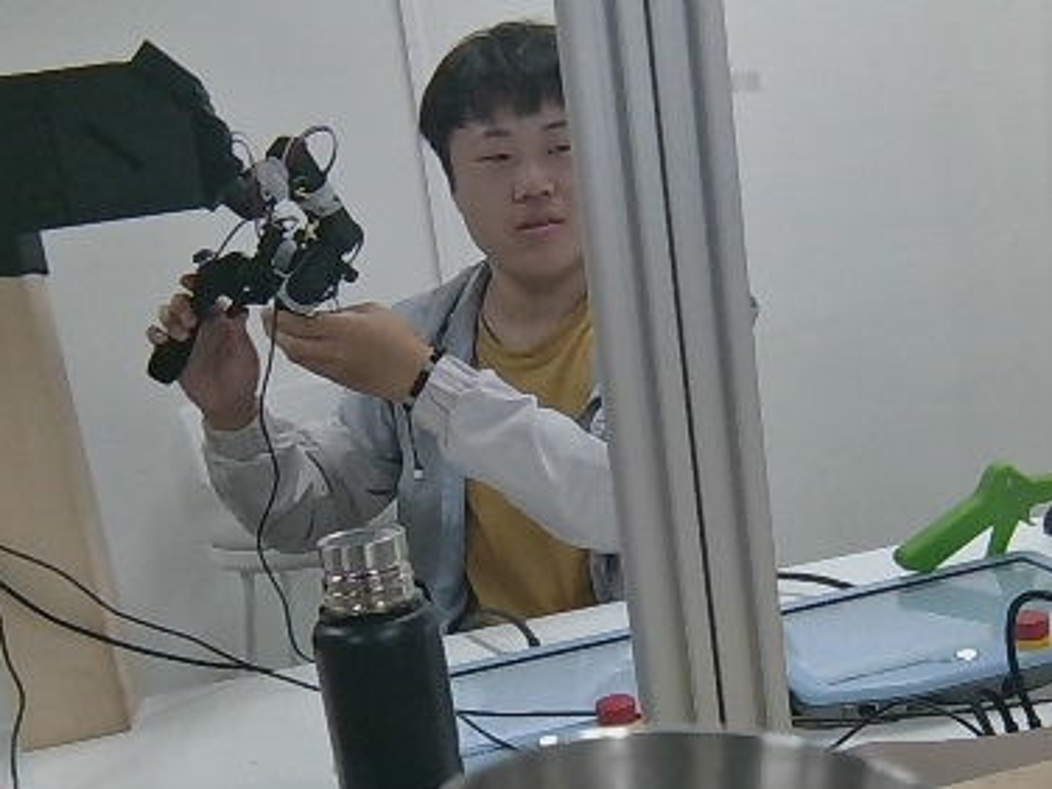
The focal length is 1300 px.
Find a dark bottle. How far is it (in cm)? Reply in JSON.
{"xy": [381, 656], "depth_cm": 68.9}
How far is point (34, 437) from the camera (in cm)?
107.4
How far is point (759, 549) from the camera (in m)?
0.552
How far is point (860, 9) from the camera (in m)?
2.477
